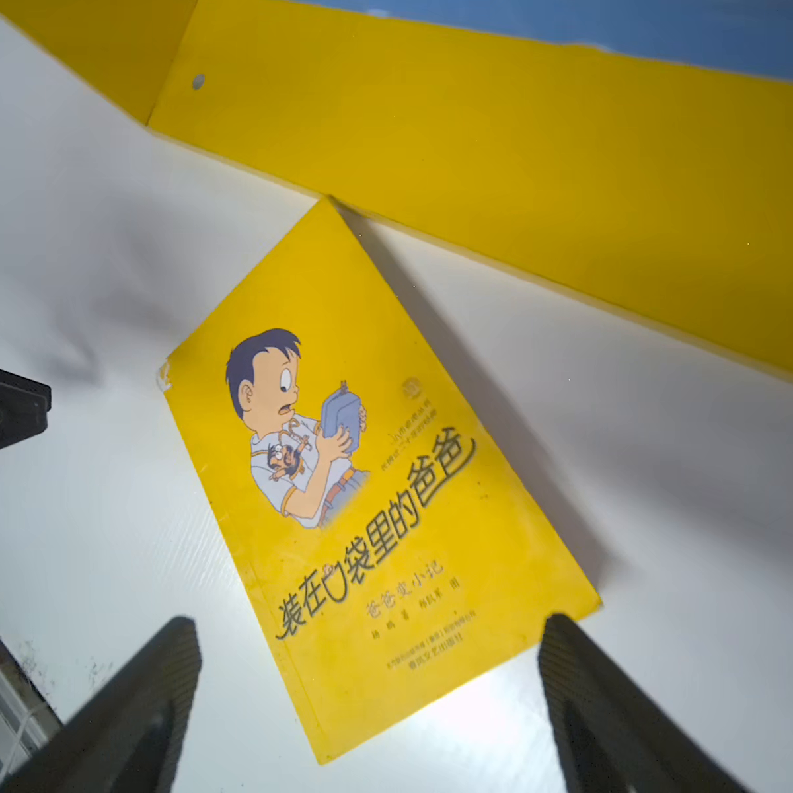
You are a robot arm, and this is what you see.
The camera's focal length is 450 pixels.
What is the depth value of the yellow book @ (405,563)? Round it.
~20 cm
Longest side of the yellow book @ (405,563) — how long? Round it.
~21 cm
